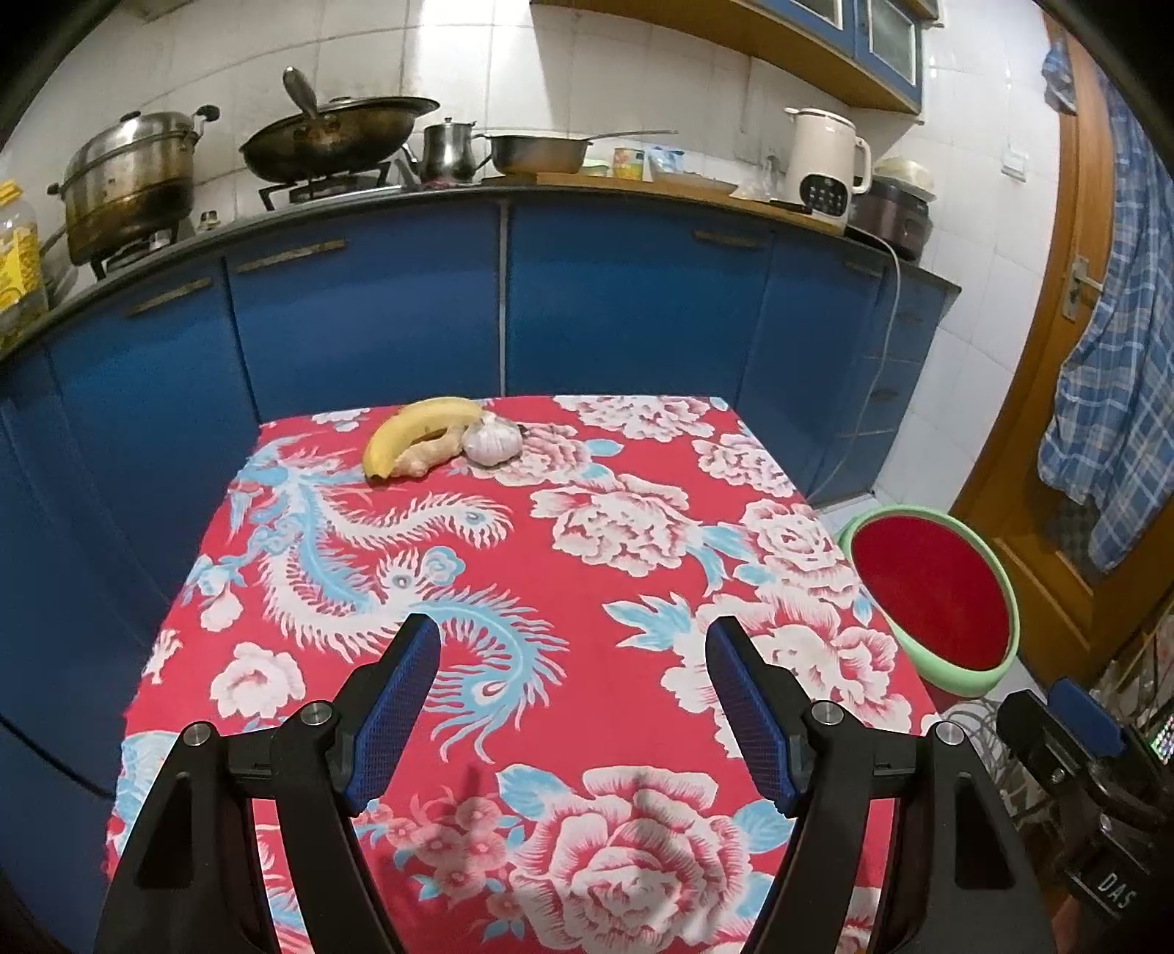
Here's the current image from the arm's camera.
Find the depth of the garlic bulb at pixel (x=492, y=442). Close to 393 millimetres.
How far into the scene is the banana at pixel (x=419, y=430), counting from the camera? Around 420 millimetres.
Planning a pinch grasp on the garlic bulb at pixel (x=492, y=442): how wide is it? Approximately 52 millimetres.
Which has the larger distance to the camera, the kettle at pixel (x=822, y=166) or the red floral cloth at pixel (x=588, y=573)? I think the kettle.
